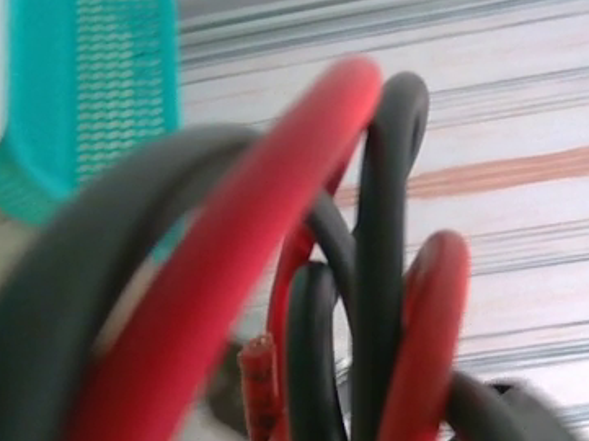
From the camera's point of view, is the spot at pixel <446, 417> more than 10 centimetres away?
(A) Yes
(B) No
B
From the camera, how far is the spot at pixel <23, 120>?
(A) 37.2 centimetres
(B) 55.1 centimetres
B
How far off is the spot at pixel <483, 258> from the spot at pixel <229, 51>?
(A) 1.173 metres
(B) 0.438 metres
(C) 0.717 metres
B
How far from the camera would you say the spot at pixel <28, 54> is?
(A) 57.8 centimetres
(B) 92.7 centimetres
A
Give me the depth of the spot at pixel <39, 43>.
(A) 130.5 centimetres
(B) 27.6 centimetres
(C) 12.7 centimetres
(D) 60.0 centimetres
D
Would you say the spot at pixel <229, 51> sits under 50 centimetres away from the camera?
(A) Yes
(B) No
B
